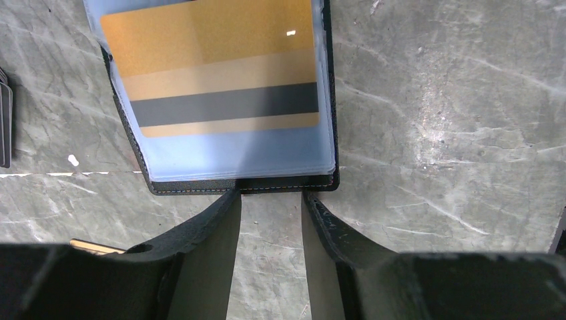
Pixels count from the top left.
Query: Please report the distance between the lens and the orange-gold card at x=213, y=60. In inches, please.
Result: 4.7
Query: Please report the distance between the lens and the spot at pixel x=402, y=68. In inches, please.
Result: 4.7
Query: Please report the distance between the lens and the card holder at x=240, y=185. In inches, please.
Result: 5.7
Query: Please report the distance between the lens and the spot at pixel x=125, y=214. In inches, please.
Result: 7.0
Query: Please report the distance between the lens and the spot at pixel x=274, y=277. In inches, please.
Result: 7.1
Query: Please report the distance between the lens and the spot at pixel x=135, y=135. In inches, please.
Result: 5.6
